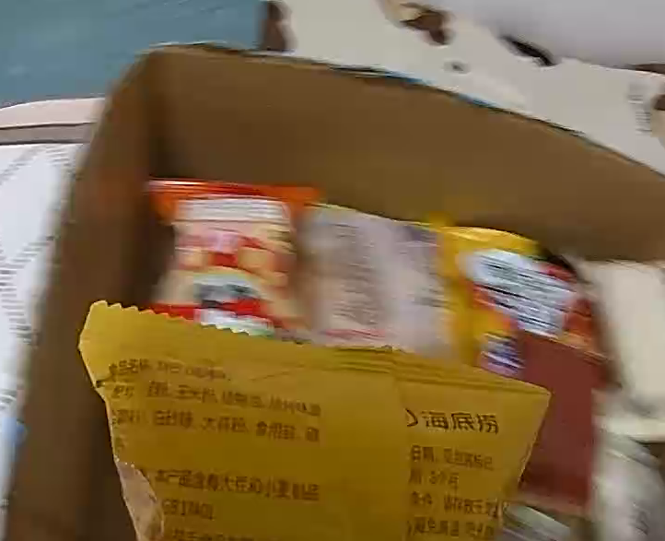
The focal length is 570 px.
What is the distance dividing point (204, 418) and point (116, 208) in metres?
0.190

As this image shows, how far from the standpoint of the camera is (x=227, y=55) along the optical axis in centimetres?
25.4

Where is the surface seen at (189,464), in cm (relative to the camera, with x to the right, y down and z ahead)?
(-2.0, 2.7, 7.5)

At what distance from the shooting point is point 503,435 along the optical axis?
0.081 metres

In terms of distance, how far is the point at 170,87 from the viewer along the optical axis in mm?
264

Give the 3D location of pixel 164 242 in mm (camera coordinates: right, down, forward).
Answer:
(-84, -16, 279)

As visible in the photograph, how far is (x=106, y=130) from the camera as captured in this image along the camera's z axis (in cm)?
22.8

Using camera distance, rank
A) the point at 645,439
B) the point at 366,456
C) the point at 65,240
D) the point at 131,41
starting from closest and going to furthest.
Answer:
the point at 366,456 → the point at 65,240 → the point at 645,439 → the point at 131,41

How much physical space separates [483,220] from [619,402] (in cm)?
13.5

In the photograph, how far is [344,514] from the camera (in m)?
0.074

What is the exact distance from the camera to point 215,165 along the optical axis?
0.305 meters

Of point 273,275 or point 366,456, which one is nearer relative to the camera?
point 366,456

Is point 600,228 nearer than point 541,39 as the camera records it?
Yes

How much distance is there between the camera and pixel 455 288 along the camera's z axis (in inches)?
12.27

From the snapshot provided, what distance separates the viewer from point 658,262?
341mm

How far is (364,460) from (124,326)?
0.041m

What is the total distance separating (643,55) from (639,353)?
104.1 cm

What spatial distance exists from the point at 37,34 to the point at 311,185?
830 mm

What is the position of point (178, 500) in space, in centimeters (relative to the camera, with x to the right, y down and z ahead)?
(-2.2, 3.2, 7.4)

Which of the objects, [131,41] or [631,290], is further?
[131,41]

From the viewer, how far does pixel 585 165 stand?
306 millimetres

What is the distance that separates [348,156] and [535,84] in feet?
2.747

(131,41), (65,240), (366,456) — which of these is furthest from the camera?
(131,41)
